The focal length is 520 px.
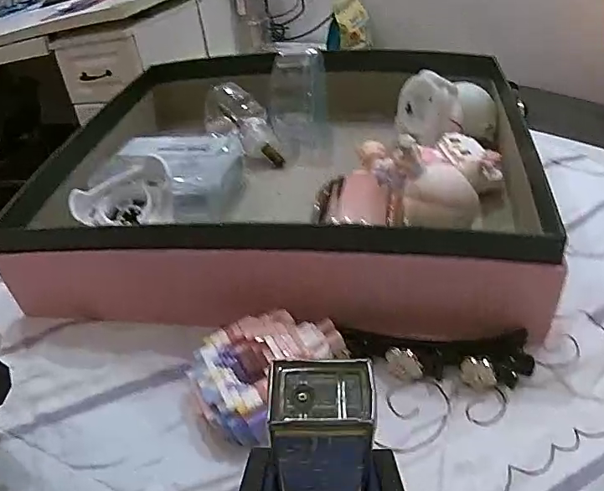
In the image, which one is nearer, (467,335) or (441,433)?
(441,433)

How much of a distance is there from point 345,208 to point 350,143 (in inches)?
5.65

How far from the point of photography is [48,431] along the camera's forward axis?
20.3 centimetres

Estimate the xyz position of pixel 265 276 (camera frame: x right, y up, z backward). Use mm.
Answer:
(-16, -13, -219)

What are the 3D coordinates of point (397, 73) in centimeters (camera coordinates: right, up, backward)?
(7.2, 13.5, -38.0)

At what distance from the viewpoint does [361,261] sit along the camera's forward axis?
0.205 meters

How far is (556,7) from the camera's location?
109.2cm

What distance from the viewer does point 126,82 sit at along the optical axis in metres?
1.180

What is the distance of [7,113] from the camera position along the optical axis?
168.6 centimetres

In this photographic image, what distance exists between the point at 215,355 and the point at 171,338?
0.153 ft

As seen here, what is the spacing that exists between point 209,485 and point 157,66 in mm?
347

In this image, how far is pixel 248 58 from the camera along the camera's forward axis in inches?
15.65

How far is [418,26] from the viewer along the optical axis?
4.290ft

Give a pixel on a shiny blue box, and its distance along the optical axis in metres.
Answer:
(320, 441), 0.088 metres

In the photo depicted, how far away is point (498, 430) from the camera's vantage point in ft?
0.599

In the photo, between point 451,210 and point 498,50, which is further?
point 498,50

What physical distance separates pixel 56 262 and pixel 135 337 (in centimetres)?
5.5

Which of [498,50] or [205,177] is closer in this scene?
[205,177]
